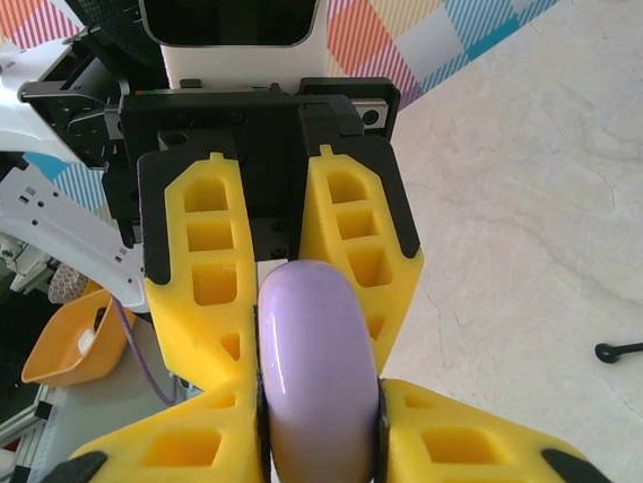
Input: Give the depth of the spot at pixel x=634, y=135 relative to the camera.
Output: ~432 millimeters.
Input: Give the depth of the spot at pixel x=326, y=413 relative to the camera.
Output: ~75 millimeters.
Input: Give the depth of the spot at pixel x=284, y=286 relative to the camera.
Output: ~87 millimeters.
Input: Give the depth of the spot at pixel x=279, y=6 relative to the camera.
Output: ~106 millimeters.
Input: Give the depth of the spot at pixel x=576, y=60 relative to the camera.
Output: ~534 millimeters.
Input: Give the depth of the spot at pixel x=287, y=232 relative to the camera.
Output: ~161 millimeters.
